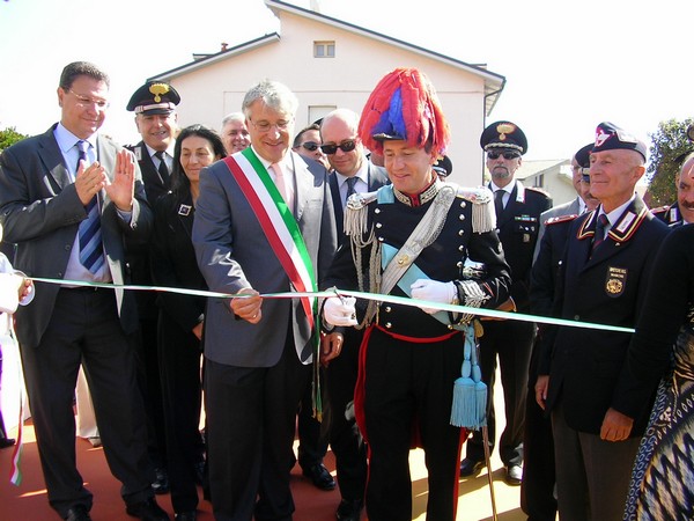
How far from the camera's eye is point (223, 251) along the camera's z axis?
9.09 ft

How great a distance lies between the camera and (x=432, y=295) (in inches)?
96.9

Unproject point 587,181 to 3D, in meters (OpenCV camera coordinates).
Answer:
(1.50, -0.50, 3.89)

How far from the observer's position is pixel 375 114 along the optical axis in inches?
102

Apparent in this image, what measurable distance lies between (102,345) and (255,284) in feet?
3.30

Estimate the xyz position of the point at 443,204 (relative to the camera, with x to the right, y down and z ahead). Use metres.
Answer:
(0.41, -0.24, 2.65)

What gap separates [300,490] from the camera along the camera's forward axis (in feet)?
12.6

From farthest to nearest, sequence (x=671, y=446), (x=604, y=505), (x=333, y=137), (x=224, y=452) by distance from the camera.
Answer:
1. (x=333, y=137)
2. (x=224, y=452)
3. (x=604, y=505)
4. (x=671, y=446)

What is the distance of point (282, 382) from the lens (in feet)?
9.74

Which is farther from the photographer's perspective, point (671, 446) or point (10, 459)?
point (10, 459)

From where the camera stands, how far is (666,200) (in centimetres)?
1775

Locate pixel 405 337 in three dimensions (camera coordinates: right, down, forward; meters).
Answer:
(0.25, 0.33, 2.63)

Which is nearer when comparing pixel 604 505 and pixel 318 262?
pixel 604 505

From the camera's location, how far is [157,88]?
160 inches

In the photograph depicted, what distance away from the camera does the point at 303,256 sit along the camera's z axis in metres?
2.95

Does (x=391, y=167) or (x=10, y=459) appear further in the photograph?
(x=10, y=459)

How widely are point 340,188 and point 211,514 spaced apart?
6.64 feet

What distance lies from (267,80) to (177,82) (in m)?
19.9

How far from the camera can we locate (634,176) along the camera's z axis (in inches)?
102

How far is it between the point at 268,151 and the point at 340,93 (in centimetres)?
1886

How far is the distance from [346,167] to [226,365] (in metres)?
1.48

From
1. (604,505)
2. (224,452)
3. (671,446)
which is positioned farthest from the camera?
(224,452)

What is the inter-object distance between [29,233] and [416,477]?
271 cm
